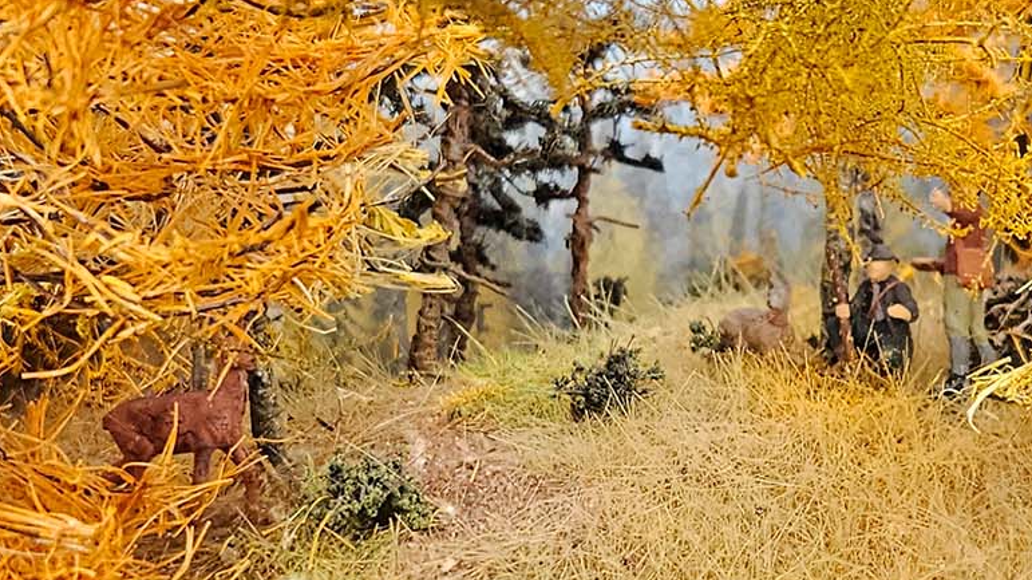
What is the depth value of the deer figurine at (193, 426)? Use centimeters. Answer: 24
